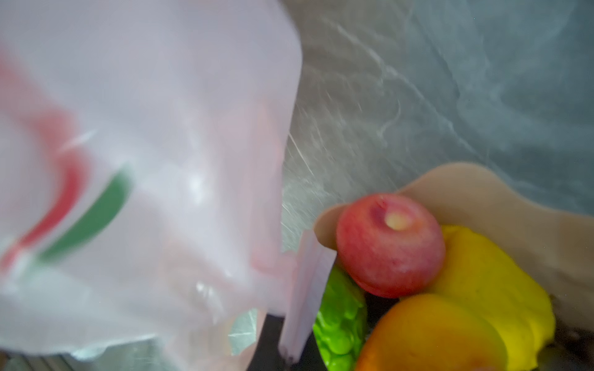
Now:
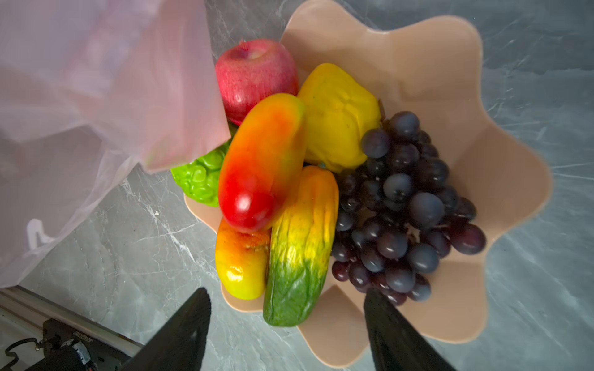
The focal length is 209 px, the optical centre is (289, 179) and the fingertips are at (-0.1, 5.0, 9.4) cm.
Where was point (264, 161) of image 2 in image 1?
out of view
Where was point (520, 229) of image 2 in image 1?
out of view
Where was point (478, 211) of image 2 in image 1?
out of view
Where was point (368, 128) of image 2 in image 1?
[546, 342]
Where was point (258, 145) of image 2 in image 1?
out of view
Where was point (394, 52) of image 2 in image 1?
[558, 233]
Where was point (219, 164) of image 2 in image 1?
[348, 351]
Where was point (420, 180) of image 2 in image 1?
out of view
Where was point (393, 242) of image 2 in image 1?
out of view
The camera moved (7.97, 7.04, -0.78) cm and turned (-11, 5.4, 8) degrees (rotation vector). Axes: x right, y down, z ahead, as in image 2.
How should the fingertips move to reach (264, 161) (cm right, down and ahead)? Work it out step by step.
Same point in image 1: out of view, so can't triangulate
Estimated depth ~ 10.8 cm
Right of the camera = (x - centre x) * depth / focal length = (264 - 289) * 10.8 / 209 = -1.3 cm
Down from the camera = (y - centre y) * depth / focal length = (161 - 179) * 10.8 / 209 = -0.9 cm
From the fingertips = (right, down, depth) - fingertips = (-1.3, -0.9, 10.8) - (-0.1, 5.0, 9.4) = (-1.2, -5.9, 1.4) cm
Between the fingers? no
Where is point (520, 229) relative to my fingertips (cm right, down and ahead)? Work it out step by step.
Same point in image 1: out of view, so can't triangulate
Estimated depth ~ 17.8 cm
Right of the camera ~ 19.8 cm
Down from the camera ~ 4.0 cm
From the fingertips = (right, down, depth) - fingertips = (19.8, 4.0, 17.8) - (-0.1, 5.0, 9.4) = (19.9, -1.0, 8.4) cm
Between the fingers? no
